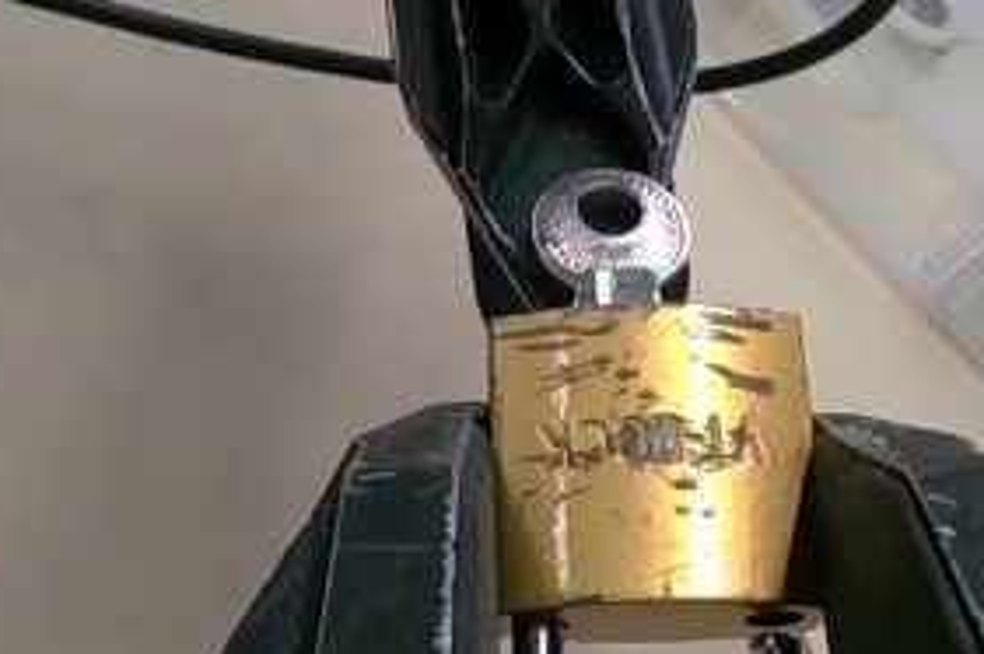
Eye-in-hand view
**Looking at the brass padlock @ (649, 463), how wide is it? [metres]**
approx. 0.022 metres

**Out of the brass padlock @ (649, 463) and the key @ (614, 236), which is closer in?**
the brass padlock

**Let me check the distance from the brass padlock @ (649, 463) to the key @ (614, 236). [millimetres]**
approx. 29 millimetres

